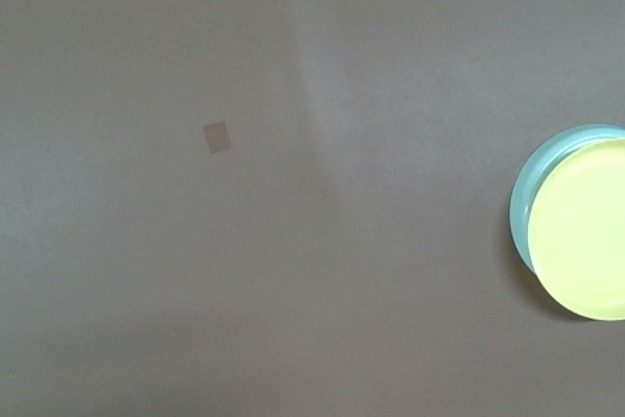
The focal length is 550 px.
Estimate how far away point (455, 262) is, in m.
0.586
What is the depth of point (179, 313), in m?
0.585
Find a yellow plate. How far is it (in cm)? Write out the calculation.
Pixel: (617, 226)
Opposite edges: (617, 140), (617, 319)
Size in the image = 319 - 140 = 179 px
Actual size ≈ 18.3 cm
Depth = focal length × actual size / size in the image = 550 × 18.3 / 179 = 56.2 cm
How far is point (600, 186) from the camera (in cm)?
55.6
